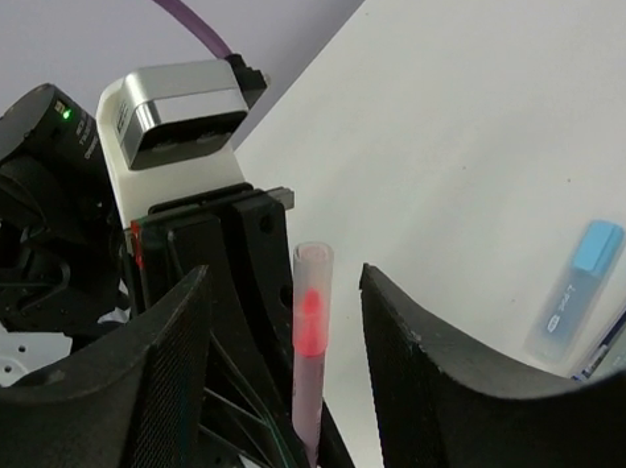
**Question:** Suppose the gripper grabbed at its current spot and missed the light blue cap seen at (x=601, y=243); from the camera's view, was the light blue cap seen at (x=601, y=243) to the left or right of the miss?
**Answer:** right

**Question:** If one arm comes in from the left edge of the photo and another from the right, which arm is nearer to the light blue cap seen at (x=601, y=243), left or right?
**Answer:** right

